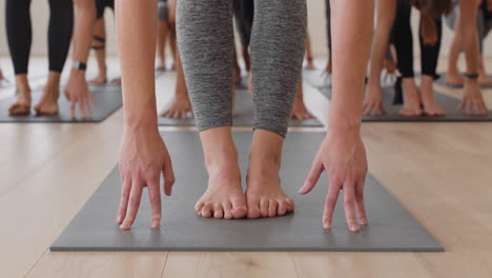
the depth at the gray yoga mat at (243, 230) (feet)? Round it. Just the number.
6
